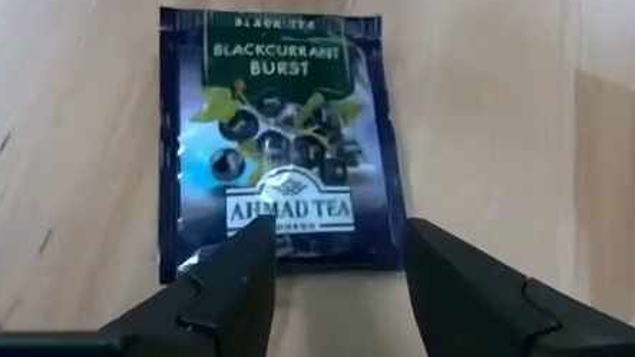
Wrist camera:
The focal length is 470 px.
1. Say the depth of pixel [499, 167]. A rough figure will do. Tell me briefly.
15 cm from the camera.
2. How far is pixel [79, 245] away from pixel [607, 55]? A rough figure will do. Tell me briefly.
roughly 19 cm
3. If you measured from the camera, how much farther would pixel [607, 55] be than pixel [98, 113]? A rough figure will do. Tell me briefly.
About 5 cm.
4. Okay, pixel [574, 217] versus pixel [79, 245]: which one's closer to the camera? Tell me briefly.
The closer one is pixel [79, 245].
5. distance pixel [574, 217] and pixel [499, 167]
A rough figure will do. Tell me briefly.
Best guess: 3 cm.
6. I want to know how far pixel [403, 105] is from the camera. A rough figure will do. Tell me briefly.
Roughly 15 cm.
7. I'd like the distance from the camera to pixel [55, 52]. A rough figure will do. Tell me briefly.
13 cm.
